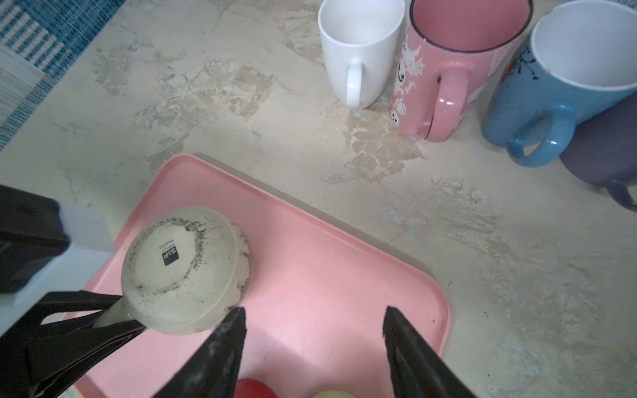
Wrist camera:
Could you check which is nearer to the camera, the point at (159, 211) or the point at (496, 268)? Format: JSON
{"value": "point at (496, 268)"}

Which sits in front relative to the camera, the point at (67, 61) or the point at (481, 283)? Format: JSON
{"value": "point at (481, 283)"}

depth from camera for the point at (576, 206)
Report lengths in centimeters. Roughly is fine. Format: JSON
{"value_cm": 23}

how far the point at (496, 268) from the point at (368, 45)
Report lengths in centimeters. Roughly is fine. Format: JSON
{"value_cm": 23}

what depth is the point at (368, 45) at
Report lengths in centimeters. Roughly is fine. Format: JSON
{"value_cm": 20}

